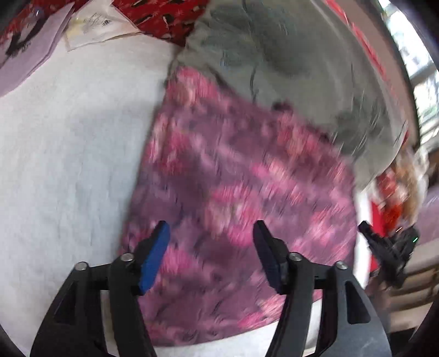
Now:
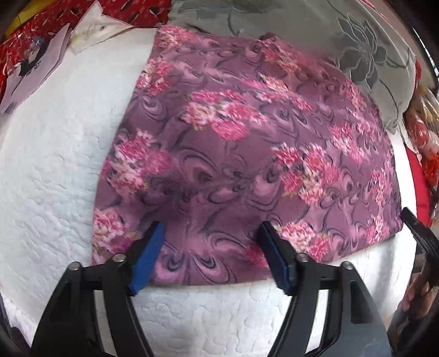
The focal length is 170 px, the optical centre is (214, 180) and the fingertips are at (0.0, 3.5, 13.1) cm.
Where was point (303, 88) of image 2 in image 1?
[298, 171]
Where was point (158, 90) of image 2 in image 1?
[170, 170]
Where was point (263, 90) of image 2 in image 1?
[267, 179]
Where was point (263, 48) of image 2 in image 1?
[278, 129]
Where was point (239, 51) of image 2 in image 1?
[255, 126]
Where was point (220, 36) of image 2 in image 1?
[240, 99]
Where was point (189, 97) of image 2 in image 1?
[207, 196]
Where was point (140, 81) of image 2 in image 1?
[149, 152]
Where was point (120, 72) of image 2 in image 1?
[120, 108]
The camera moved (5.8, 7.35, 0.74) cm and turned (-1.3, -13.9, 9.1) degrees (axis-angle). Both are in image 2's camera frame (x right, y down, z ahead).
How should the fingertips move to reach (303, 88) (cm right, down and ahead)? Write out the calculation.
Match in image 1: (298, 171)
Lens distortion: too large to triangulate
Depth ≈ 17.8 cm
Right of the camera ≈ 11.9 cm
Down from the camera ≈ -12.3 cm
From the fingertips = (right, down, depth) - fingertips = (11.9, -12.3, 17.8) - (0.0, 3.5, 13.1) = (11.9, -15.8, 4.7) cm
Between the fingers? no
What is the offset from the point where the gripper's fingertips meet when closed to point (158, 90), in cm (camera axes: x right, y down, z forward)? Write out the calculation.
Match in image 1: (170, 170)
Lens distortion: too large to triangulate
Depth ≈ 14.5 cm
Right of the camera ≈ -5.5 cm
Down from the camera ≈ -8.9 cm
From the fingertips = (right, down, depth) - fingertips = (-5.5, -8.9, 14.5) - (0.0, 3.5, 13.1) = (-5.5, -12.4, 1.4) cm
Between the fingers? no
